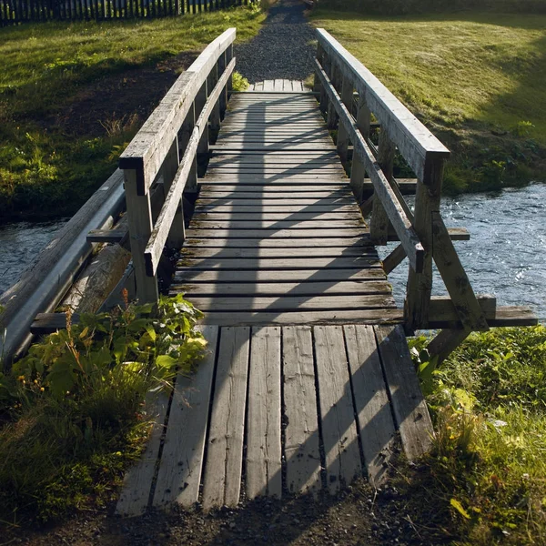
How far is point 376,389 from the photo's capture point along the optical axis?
386cm

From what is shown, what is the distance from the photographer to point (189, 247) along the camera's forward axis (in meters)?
5.83

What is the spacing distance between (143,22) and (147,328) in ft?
66.5

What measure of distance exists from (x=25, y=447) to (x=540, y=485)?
7.91 ft

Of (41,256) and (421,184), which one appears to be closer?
(421,184)

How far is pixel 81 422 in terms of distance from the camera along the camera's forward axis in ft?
11.2

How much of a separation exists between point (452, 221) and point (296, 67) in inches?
319

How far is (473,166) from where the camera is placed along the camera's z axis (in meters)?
12.6

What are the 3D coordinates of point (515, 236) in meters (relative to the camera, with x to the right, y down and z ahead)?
(3.51, -0.53, 9.52)

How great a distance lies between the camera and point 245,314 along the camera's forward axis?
15.4 ft

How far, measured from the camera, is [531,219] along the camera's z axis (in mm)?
10250

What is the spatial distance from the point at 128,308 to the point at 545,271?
6112mm

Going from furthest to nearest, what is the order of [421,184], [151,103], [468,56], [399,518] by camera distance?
1. [468,56]
2. [151,103]
3. [421,184]
4. [399,518]

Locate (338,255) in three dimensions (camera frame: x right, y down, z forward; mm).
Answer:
(568, -153, 5660)

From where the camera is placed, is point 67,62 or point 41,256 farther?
point 67,62

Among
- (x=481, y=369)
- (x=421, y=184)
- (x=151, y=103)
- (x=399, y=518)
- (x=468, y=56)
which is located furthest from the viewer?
(x=468, y=56)

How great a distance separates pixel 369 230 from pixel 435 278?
2603 mm

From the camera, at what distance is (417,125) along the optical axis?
4566 mm

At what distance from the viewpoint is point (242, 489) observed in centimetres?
313

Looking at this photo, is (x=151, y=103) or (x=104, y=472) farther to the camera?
(x=151, y=103)

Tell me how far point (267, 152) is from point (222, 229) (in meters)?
2.90

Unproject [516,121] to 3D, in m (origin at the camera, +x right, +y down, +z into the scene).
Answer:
(5.48, -3.41, 14.81)

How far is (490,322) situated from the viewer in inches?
171
